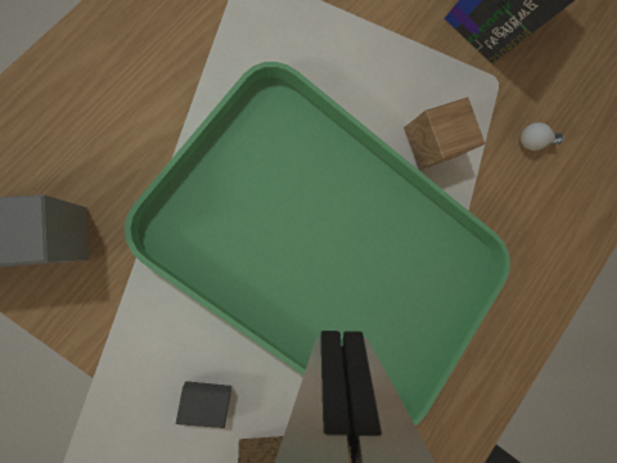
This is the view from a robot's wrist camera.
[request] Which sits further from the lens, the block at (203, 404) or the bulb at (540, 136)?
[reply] the bulb
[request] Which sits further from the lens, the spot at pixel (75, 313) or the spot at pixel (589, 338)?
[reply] the spot at pixel (589, 338)
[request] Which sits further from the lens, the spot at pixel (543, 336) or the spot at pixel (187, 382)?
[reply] the spot at pixel (543, 336)
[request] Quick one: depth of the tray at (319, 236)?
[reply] 31.7 centimeters
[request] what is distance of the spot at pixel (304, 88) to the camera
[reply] 31.2 centimeters
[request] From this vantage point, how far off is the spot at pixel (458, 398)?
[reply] 33.5 centimeters
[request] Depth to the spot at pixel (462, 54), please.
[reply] 36.0 centimeters
